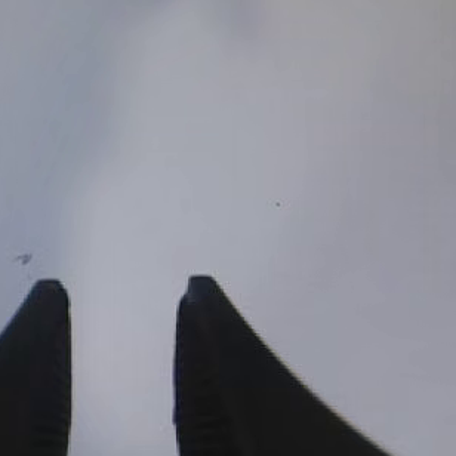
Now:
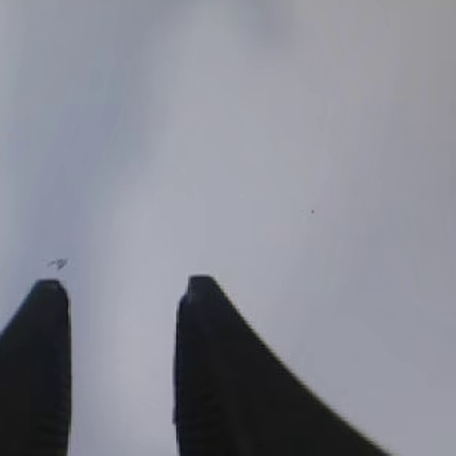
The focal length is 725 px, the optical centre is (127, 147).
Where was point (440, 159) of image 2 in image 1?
[411, 157]
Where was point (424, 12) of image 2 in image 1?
[395, 11]
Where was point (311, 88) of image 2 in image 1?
[284, 85]
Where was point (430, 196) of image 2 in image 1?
[400, 194]
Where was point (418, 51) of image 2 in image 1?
[389, 49]
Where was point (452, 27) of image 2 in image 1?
[423, 26]
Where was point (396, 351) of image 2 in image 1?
[366, 349]
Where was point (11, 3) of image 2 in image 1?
out of view
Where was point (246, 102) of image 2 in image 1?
[219, 100]
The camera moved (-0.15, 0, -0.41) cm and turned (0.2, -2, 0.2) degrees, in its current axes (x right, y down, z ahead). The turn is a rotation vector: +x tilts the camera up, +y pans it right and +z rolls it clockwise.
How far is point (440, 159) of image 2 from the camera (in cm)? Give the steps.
Match in image 1: (411, 157)
Lens distortion: small
Without the rotation = (411, 157) rotated by (-0.2, 2, -0.2) degrees = (441, 159)
Disparity in x = 441 - 440 = 1 px, too small to triangulate
Depth by eye ≈ 34.8 cm
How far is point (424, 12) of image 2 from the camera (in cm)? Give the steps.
Match in image 1: (395, 11)
Lens distortion: small
Without the rotation = (395, 11) rotated by (-0.2, 2, -0.2) degrees = (423, 11)
Disparity in x = 423 - 424 = -1 px, too small to triangulate
Depth by eye ≈ 34.4 cm
